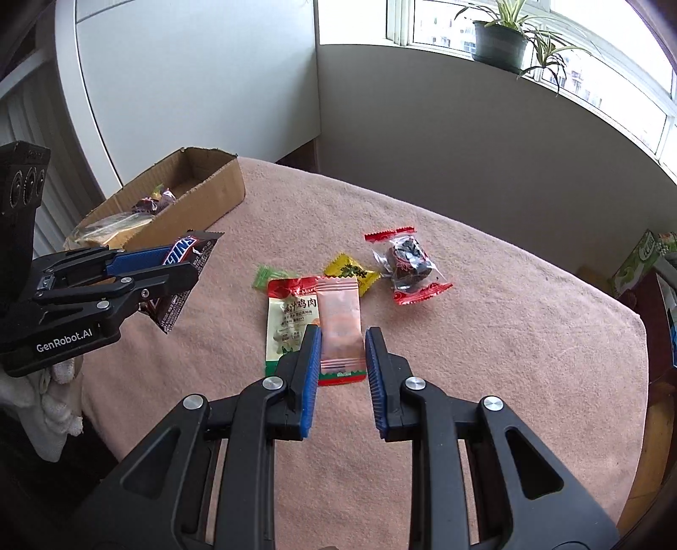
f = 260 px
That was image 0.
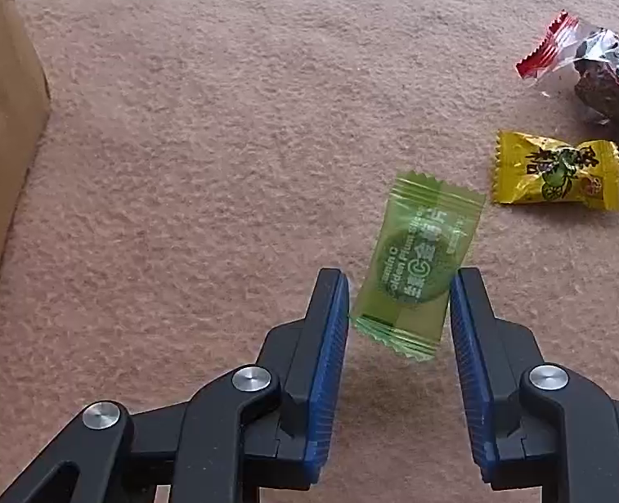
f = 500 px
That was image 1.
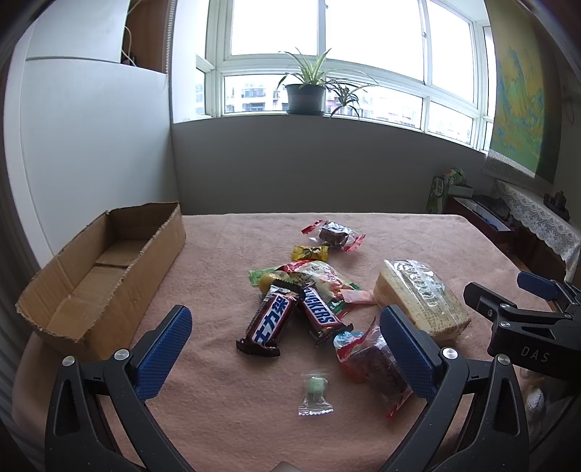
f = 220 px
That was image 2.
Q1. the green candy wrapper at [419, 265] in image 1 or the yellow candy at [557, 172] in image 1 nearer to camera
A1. the green candy wrapper

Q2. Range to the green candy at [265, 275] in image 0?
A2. 0.248 m

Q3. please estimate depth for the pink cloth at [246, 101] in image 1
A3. 0.180 m

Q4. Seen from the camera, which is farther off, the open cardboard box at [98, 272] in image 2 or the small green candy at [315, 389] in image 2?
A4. the open cardboard box

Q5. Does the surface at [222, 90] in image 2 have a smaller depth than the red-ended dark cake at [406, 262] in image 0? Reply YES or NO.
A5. NO

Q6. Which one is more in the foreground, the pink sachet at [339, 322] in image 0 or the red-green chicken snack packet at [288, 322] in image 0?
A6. the pink sachet

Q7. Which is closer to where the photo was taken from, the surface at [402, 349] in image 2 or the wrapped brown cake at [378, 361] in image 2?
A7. the surface at [402, 349] in image 2

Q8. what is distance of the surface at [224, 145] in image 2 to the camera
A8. 0.737 m

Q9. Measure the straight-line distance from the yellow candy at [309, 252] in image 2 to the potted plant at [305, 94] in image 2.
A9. 0.648 m

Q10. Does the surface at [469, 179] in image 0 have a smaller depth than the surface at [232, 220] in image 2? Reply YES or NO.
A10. NO

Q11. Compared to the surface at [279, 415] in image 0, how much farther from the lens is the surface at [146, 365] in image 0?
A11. 0.112 m

